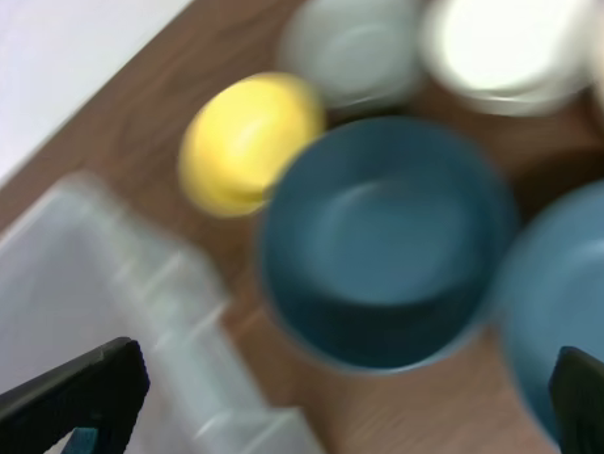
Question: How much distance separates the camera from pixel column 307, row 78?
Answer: 0.398m

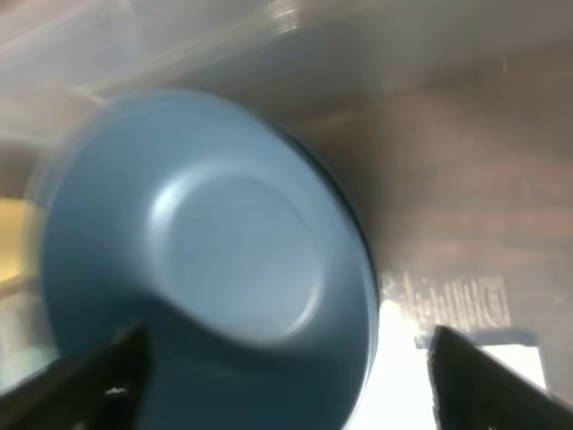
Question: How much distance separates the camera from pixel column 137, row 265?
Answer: 0.231m

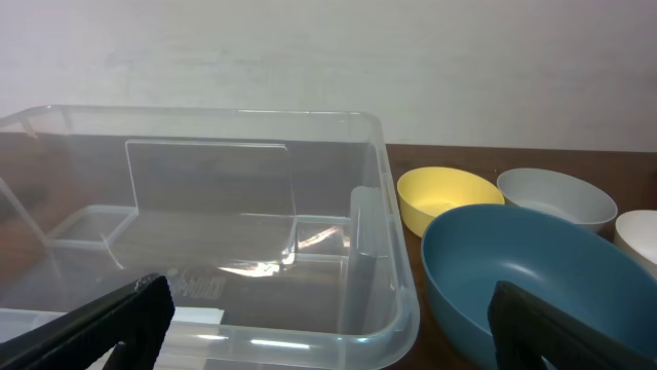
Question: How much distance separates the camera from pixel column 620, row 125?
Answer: 0.552m

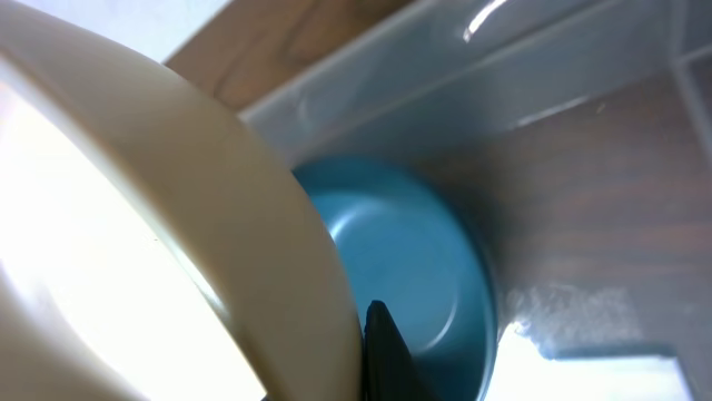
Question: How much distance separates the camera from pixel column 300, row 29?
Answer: 0.336m

